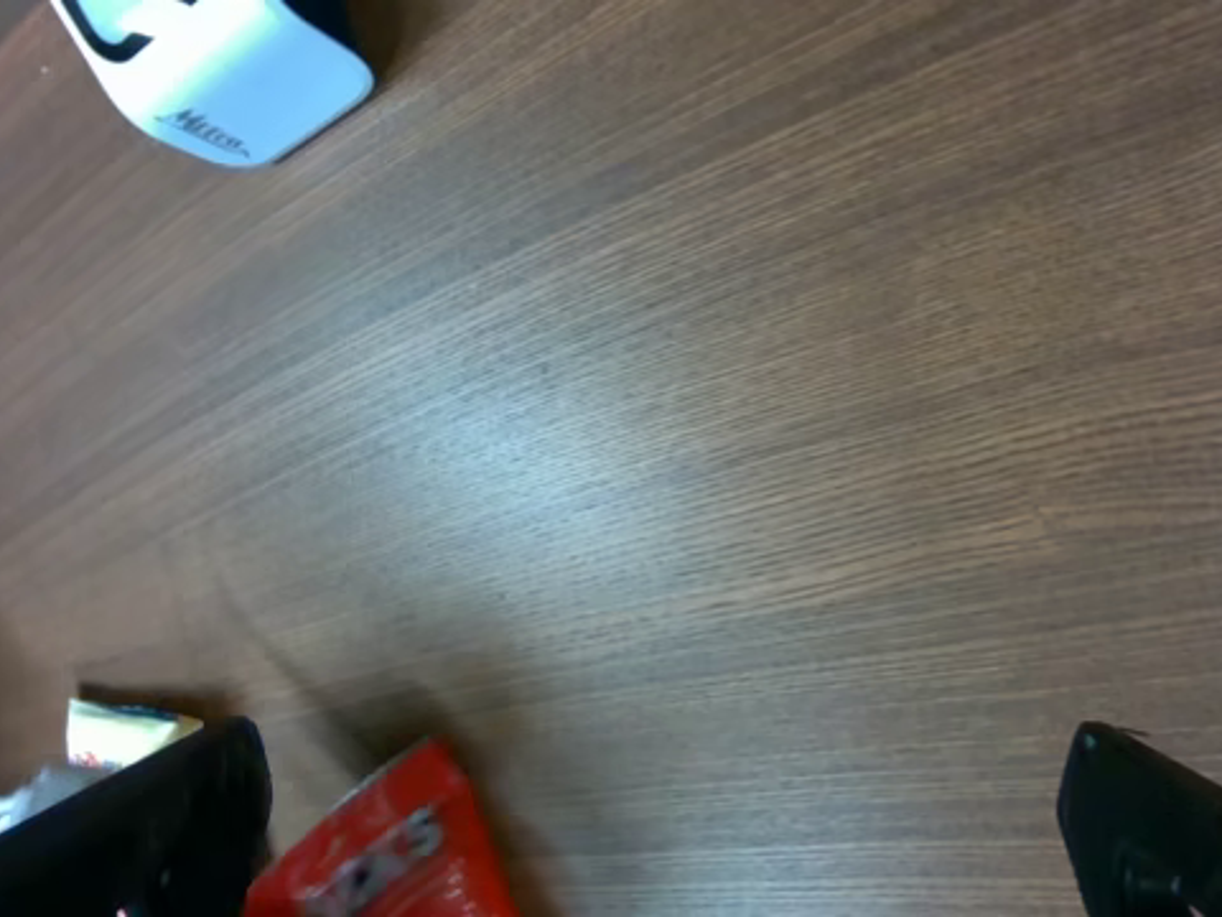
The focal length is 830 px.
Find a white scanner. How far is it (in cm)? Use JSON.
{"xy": [232, 75], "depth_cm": 29.7}
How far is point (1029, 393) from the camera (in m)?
0.242
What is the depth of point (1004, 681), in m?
0.254
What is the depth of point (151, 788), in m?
0.074
